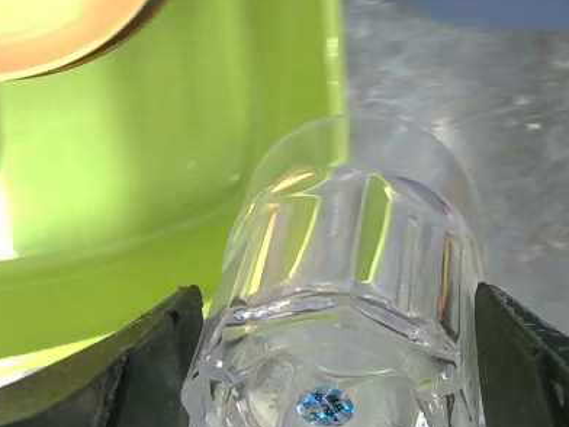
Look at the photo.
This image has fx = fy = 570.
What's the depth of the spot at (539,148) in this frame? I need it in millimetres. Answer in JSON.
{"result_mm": 434}
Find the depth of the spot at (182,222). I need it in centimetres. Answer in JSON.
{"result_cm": 35.6}
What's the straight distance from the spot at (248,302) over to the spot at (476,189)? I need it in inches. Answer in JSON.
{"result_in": 13.4}
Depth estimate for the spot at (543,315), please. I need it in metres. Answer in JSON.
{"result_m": 0.475}
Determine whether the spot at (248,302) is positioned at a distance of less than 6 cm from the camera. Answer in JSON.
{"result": false}
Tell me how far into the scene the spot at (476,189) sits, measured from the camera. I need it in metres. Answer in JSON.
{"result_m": 0.423}
